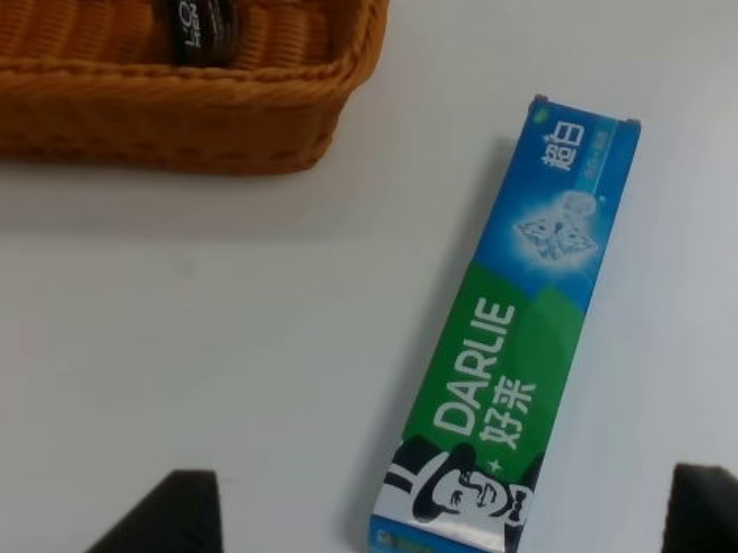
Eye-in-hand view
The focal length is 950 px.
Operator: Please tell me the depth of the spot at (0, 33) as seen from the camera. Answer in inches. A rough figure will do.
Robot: About 22 in
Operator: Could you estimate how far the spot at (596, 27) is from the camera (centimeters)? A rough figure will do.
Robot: About 58 cm
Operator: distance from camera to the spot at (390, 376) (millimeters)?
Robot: About 432 mm
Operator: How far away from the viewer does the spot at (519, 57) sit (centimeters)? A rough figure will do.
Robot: About 56 cm
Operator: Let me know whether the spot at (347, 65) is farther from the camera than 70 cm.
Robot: No
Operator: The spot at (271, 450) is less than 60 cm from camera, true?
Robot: Yes
